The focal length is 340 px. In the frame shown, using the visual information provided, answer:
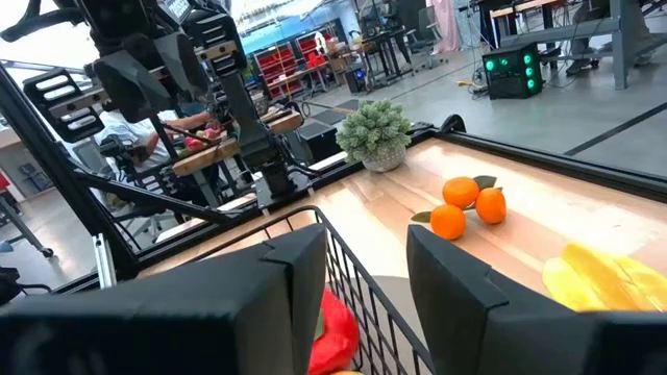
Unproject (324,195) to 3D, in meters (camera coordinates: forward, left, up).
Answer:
(0.720, 0.018, -0.019)

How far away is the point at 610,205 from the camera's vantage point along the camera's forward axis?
363 mm

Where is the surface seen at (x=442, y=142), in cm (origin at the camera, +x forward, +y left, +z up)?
(74.9, -24.8, 10.1)

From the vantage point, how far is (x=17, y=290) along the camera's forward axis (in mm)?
700

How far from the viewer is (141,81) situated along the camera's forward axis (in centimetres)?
25.9

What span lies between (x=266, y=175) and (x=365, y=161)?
0.233 meters

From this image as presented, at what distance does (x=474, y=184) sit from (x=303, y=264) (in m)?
0.399

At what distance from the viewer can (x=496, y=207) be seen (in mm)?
402

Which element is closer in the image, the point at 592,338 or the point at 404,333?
the point at 592,338

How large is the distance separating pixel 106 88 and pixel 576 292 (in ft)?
1.323

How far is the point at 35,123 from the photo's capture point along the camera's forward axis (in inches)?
24.26

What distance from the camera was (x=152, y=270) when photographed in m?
0.701

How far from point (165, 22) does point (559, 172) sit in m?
0.519

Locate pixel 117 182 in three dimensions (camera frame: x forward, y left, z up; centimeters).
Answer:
(69.0, 45.4, 0.8)

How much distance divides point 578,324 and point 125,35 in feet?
1.178

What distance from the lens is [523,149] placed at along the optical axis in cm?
53.8

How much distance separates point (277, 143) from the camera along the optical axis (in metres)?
0.732

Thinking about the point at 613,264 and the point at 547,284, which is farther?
the point at 547,284

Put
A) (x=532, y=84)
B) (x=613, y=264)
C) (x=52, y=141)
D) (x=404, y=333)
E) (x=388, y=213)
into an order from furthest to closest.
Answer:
(x=532, y=84) → (x=52, y=141) → (x=388, y=213) → (x=613, y=264) → (x=404, y=333)

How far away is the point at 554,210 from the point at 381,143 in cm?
34.4

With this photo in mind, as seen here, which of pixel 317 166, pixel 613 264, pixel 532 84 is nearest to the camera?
pixel 613 264

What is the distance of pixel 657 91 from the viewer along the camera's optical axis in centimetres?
278.0

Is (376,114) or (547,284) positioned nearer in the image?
(547,284)
